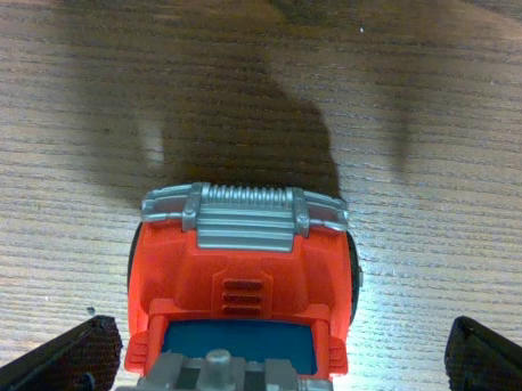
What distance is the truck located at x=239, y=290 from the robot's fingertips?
1.7cm.

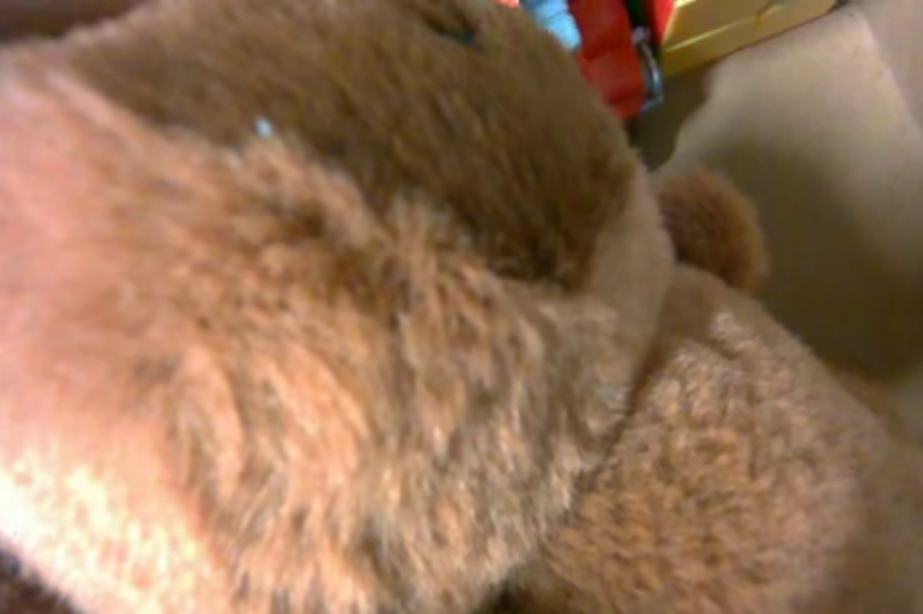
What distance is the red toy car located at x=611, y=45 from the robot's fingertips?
10.4cm.

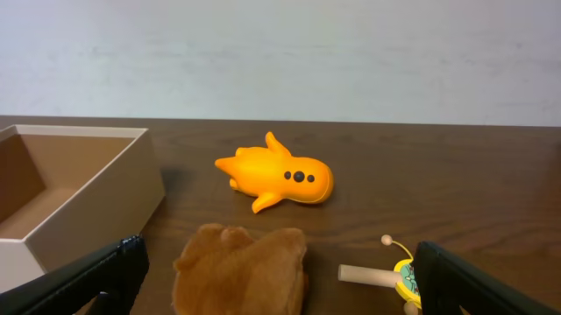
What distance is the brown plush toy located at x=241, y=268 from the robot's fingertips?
12.6cm.

